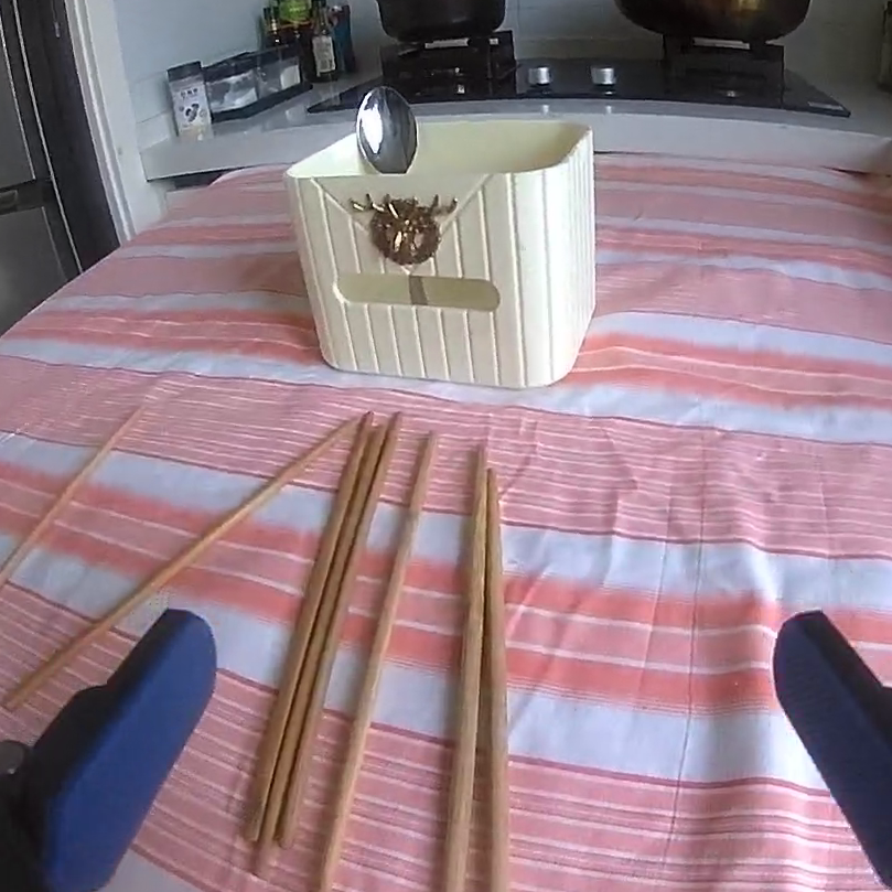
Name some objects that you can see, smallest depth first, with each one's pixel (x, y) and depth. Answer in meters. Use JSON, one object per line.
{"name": "wooden chopstick", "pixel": [264, 785], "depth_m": 0.193}
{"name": "wooden chopstick", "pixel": [372, 483], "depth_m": 0.317}
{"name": "white knife holder", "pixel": [474, 264], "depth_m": 0.333}
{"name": "silver spoon", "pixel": [386, 126], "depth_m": 0.412}
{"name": "black gas stove", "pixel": [487, 68], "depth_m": 0.944}

